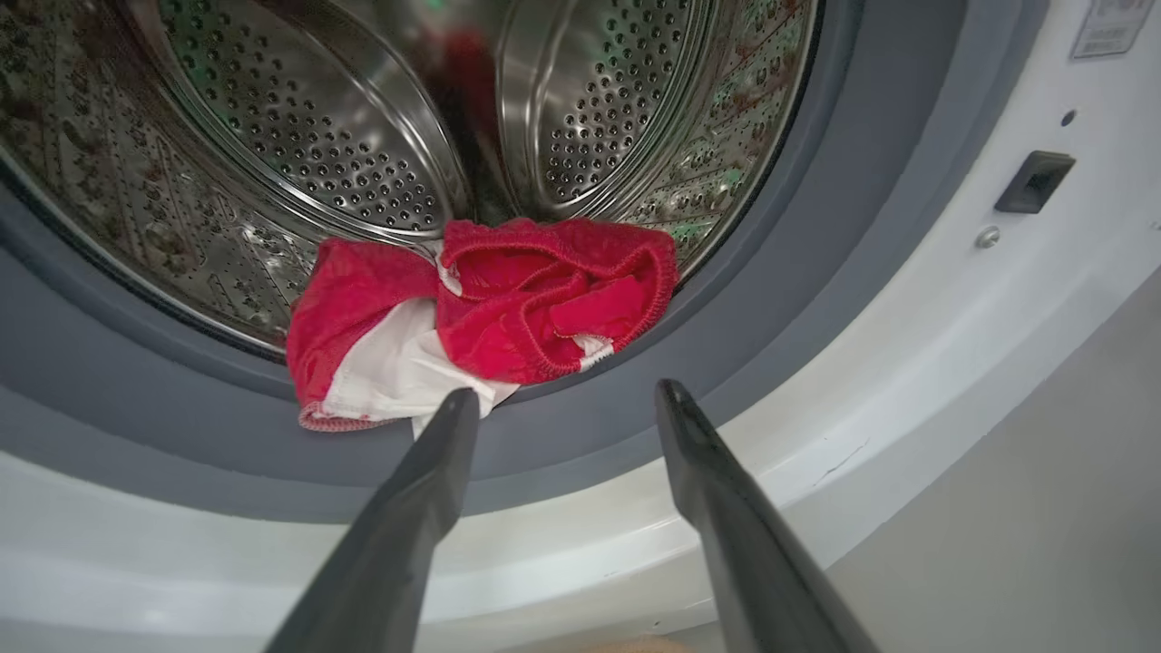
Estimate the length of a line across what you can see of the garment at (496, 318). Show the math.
Actual size ≈ 17.8 cm
Endpoints: (286, 348), (671, 294)
Apparent size = √((671 - 286)² + (348 - 294)²) = 389 px
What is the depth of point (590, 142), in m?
0.40
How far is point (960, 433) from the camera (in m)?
0.23
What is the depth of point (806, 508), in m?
0.24
